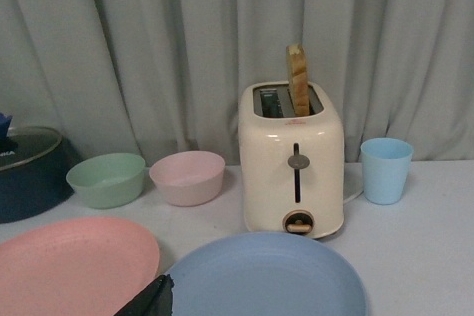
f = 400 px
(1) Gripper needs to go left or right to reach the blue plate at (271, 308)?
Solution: Left.
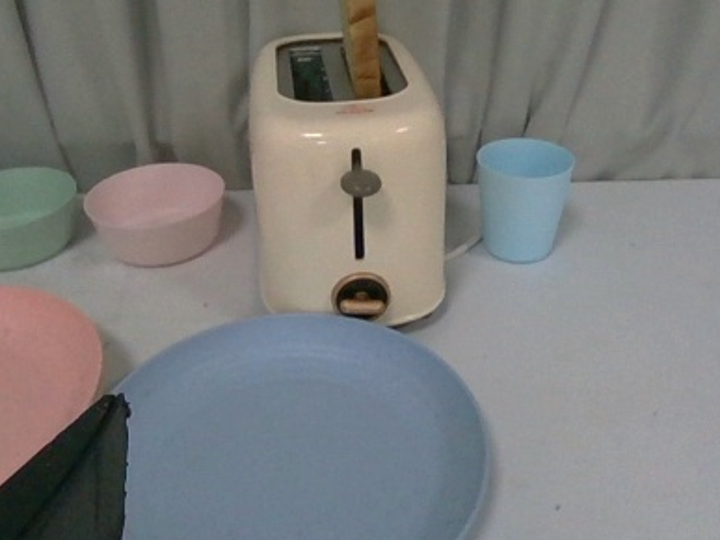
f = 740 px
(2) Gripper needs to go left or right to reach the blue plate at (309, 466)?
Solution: Left.
